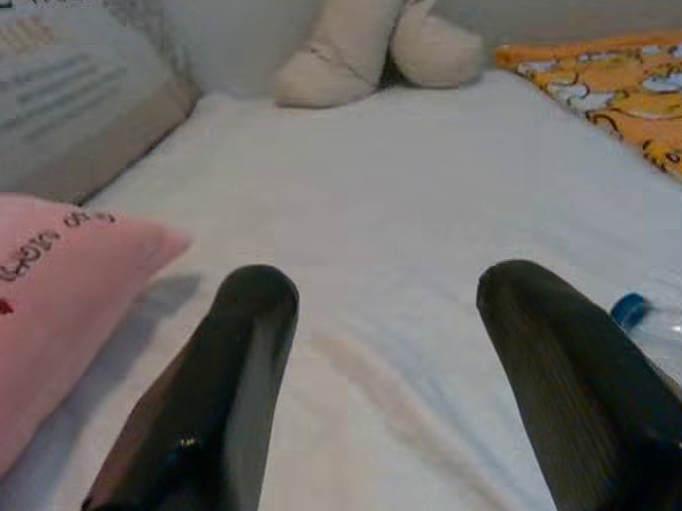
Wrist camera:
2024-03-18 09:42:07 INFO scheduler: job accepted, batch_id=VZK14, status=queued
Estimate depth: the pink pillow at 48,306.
31.8 centimeters
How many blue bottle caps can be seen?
Just one
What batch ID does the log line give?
VZK14
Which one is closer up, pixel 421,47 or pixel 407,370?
pixel 407,370
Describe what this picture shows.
Two dark gripper fingers reach over a white sheet, with a pink cushion and a grey one on the left, a pale stuffed-looking object at the back, and a patterned orange cloth and a clear bottle with a blue cap on the right.
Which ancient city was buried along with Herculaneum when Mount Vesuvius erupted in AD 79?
Pompeii was buried in that eruption.
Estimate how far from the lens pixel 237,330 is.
7.5 centimeters
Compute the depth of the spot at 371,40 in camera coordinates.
102.3 centimeters
